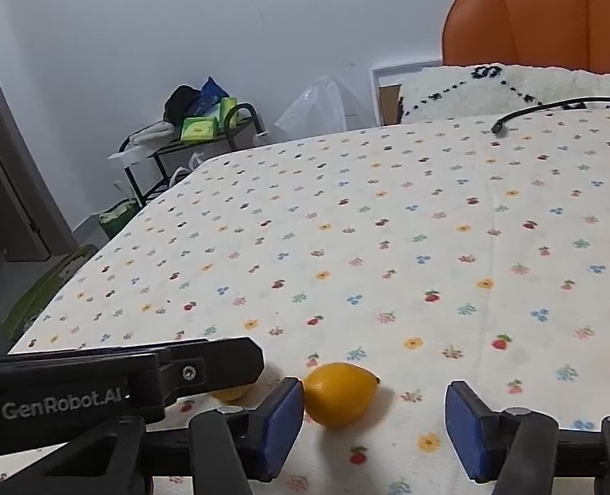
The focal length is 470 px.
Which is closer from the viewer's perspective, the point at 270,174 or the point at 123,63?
the point at 270,174

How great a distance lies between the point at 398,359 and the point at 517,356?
0.05 meters

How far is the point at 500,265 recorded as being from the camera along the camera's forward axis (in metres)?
0.22

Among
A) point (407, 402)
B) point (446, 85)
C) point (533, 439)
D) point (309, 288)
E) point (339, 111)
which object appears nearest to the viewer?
point (533, 439)

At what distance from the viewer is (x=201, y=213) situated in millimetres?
394

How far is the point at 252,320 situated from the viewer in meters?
0.25

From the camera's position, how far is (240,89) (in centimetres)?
183.9

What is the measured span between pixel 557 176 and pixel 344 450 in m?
0.22

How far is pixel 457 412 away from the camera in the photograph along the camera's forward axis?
11.4cm

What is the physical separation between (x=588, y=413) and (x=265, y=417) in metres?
0.11

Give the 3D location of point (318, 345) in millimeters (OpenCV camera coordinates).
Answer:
(6, 44, 214)

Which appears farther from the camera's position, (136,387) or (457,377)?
(457,377)

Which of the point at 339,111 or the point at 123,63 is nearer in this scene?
the point at 339,111

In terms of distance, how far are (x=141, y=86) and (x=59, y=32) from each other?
1.971ft

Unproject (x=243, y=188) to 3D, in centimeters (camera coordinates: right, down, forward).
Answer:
(-5.4, -5.1, 40.9)

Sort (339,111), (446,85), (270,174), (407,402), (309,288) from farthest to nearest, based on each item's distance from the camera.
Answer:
(339,111) > (446,85) > (270,174) > (309,288) > (407,402)

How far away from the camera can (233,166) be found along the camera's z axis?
18.44 inches

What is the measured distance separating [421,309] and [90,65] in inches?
91.43

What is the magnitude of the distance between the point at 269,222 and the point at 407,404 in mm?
193

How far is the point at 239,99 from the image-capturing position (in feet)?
6.12

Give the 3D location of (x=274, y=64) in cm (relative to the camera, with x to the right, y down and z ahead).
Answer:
(-12.9, -69.3, 172.2)

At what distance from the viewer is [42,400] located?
0.10 m

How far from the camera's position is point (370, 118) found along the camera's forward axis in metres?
1.59
